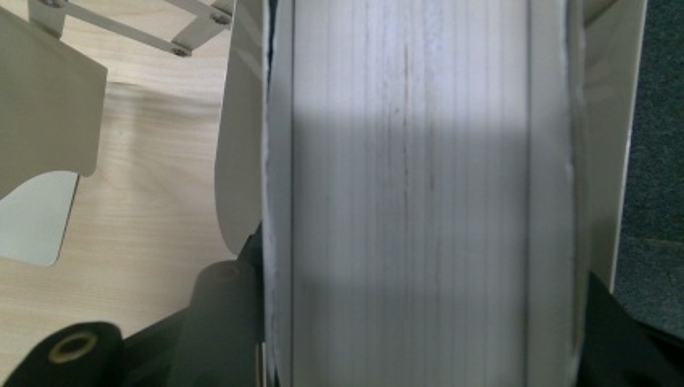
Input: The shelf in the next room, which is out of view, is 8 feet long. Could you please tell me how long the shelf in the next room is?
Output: The shelf in the next room is 8 feet long.
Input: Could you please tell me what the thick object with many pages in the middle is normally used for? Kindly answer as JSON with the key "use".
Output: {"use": "reading"}
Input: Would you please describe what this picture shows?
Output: The picture shows a close-up view of the page edges of a thick item between dark gripper fingers, with pale metal panels and a light wood-grain surface around it.
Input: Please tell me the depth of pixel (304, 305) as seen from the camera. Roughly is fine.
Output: In camera coordinates, pixel (304, 305) has a depth of 0.07 meters.
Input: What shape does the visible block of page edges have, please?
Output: It looks roughly rectangular.
